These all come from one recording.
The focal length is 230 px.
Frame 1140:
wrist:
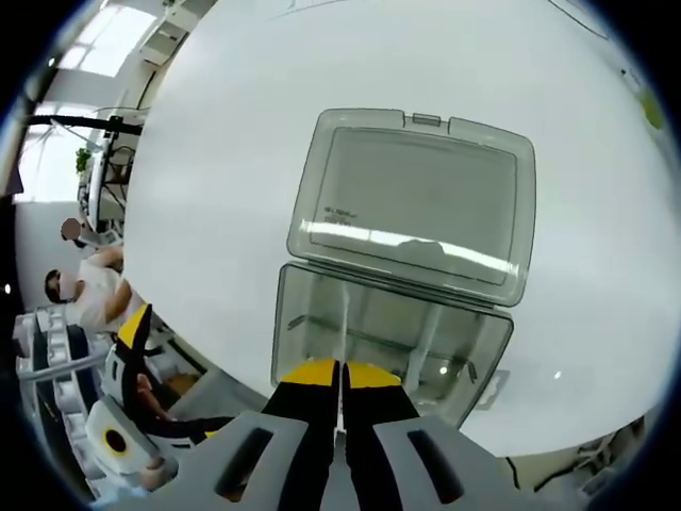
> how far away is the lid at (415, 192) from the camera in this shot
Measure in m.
0.137 meters
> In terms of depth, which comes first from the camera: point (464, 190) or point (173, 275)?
Point (464, 190)
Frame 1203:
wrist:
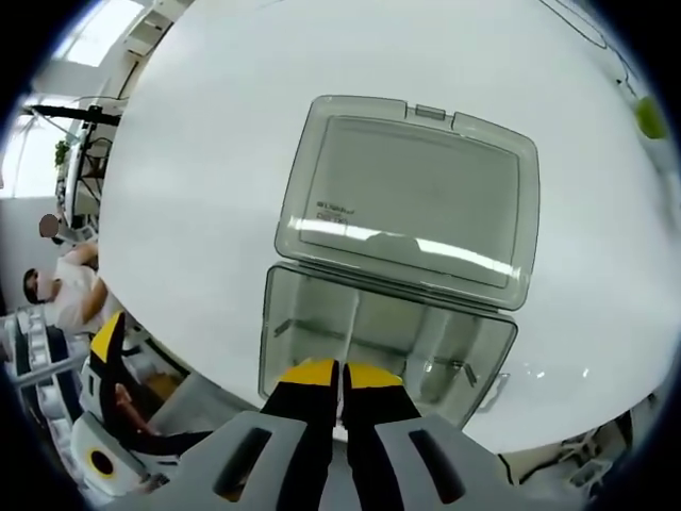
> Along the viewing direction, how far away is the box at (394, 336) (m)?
0.165 meters
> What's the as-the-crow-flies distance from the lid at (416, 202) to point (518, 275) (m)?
0.081 meters
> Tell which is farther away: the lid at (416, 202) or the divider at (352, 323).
The divider
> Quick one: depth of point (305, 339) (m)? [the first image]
0.206 meters
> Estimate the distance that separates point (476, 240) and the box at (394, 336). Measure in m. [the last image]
0.095 meters
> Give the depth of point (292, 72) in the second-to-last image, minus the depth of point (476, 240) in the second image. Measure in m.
0.069 meters
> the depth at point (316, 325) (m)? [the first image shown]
0.200 meters
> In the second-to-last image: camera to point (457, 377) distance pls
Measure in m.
0.158 meters
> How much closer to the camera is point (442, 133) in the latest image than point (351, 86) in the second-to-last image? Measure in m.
0.051 meters
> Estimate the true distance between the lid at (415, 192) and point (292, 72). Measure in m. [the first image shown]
0.208 meters
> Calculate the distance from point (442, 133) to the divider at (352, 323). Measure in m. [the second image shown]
0.152 meters
